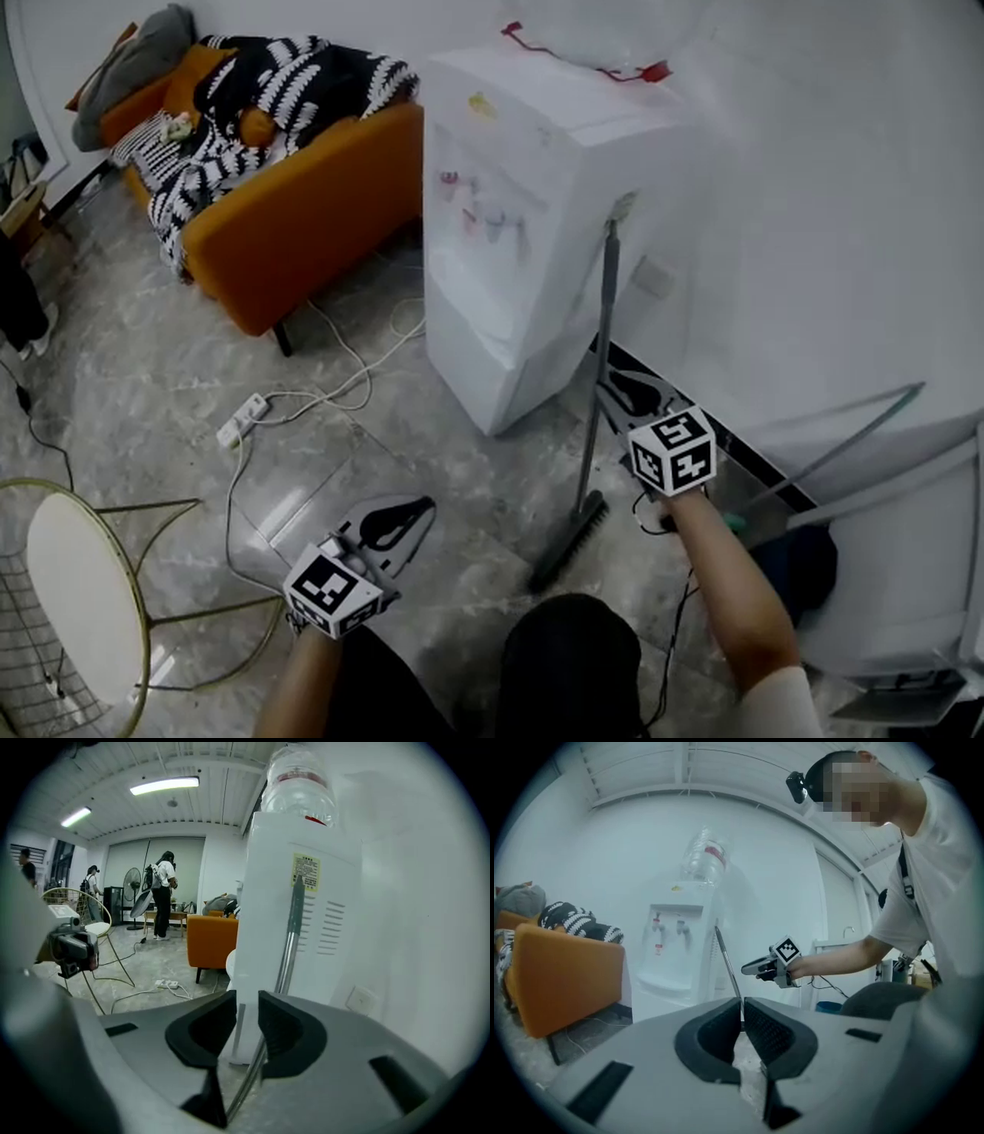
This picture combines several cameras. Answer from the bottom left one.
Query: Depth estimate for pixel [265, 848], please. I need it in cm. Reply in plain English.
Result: From the lens, pixel [265, 848] is about 19.4cm away.
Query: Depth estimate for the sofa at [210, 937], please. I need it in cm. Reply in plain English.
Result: From the lens, the sofa at [210, 937] is about 81.8cm away.
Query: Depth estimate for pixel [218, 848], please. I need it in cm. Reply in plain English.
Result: From the lens, pixel [218, 848] is about 262.8cm away.
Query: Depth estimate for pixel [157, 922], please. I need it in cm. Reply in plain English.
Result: From the lens, pixel [157, 922] is about 167.9cm away.
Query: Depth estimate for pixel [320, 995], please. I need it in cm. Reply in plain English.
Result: From the lens, pixel [320, 995] is about 25.8cm away.
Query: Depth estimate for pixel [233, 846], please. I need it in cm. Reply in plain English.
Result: From the lens, pixel [233, 846] is about 266.7cm away.
